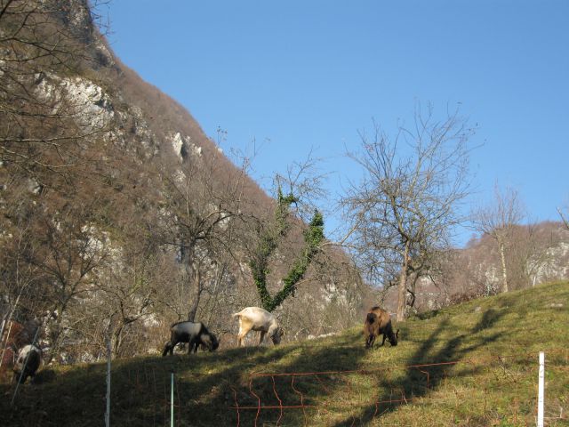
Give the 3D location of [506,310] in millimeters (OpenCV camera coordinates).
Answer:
(8594, 3772, 21109)

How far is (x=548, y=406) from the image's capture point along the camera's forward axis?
993cm

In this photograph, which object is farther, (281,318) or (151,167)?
(151,167)

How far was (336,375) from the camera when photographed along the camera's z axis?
12836 millimetres

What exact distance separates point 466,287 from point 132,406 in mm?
39783

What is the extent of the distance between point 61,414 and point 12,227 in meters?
24.4

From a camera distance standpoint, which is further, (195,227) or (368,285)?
(368,285)

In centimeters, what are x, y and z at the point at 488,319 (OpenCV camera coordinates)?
(745, 388, 1989)

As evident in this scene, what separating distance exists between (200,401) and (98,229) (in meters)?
26.9

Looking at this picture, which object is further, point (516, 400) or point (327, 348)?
point (327, 348)

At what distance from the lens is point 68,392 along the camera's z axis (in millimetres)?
11258

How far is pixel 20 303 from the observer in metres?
24.2

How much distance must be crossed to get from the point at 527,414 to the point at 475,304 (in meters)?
16.2

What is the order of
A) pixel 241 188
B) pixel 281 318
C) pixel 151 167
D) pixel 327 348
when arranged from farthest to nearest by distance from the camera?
1. pixel 151 167
2. pixel 281 318
3. pixel 241 188
4. pixel 327 348

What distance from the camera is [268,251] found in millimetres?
26297

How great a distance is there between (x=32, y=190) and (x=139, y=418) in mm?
36605

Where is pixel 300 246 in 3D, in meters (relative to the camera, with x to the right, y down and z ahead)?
(0.82, 1.66, 27.12)

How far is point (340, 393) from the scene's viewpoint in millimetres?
11883

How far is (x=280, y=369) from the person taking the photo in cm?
1320

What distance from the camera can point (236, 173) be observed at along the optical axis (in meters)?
28.3

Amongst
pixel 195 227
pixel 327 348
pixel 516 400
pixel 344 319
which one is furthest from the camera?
pixel 344 319

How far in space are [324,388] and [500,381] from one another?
3.84m

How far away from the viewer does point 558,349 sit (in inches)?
533
